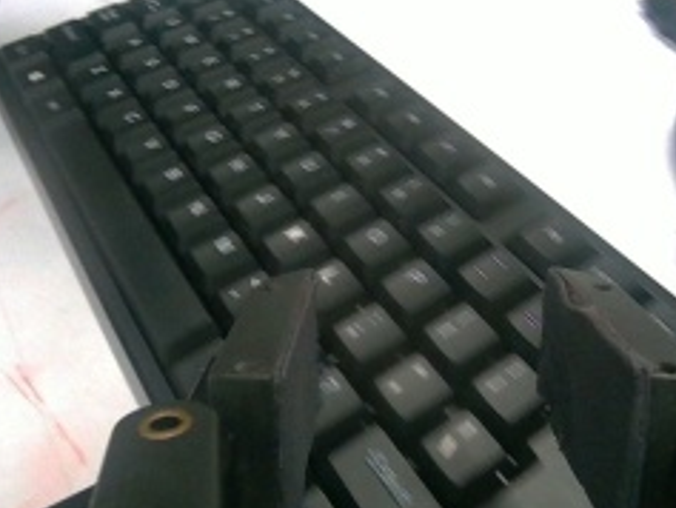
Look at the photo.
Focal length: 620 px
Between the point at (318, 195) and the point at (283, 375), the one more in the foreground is the point at (283, 375).
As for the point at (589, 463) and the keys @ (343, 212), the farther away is the keys @ (343, 212).
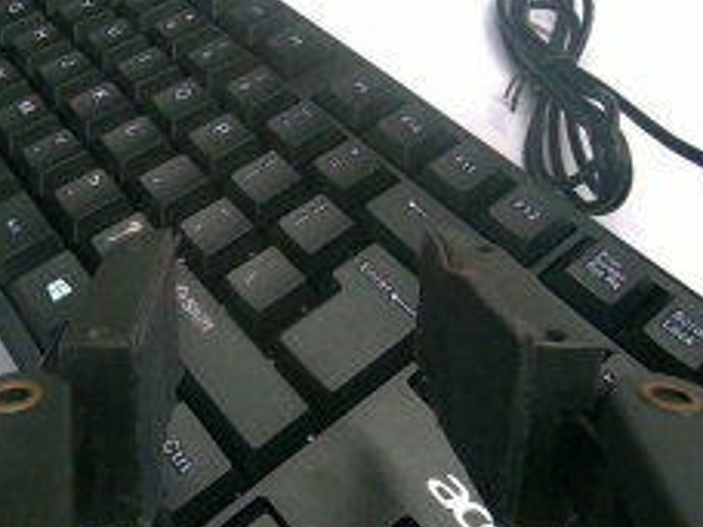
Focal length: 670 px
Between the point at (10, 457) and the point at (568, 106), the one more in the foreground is the point at (10, 457).
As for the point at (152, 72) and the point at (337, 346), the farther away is the point at (152, 72).
